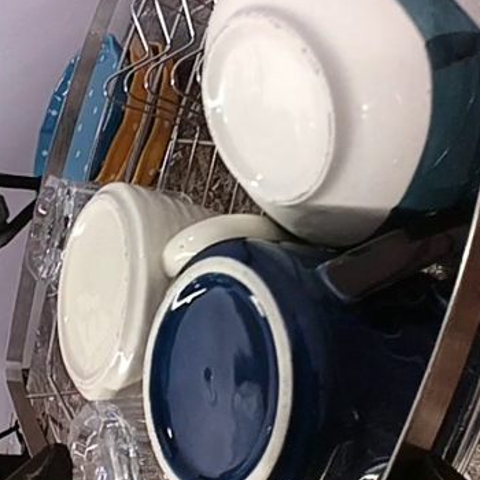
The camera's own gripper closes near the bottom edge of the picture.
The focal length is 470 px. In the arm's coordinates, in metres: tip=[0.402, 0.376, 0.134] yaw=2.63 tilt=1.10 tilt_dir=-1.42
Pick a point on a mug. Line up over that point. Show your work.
Mug: pixel (281, 387)
Where the gripper would land: (263, 471)
Gap right in the picture ≈ 0.007 m
Gap up in the picture ≈ 0.020 m
Picture right, in the arm's axes = (cos(yaw), sin(yaw)) = (cos(2.63), sin(2.63)) = (-0.872, 0.490)
Picture up, in the arm's axes = (-sin(yaw), cos(yaw)) = (-0.490, -0.872)
Move = gap right × picture right + gap up × picture up = 0.007 × (-0.872, 0.490) + 0.020 × (-0.490, -0.872) = (-0.016, -0.014) m
Target = tip + move = (0.402, 0.376) + (-0.016, -0.014) = (0.386, 0.362) m
Length of the move = √((-0.016)² + (-0.014)²) = 0.021 m
Lined up before the move (within 0.02 m)? 0.021 ≥ 0.02, so no
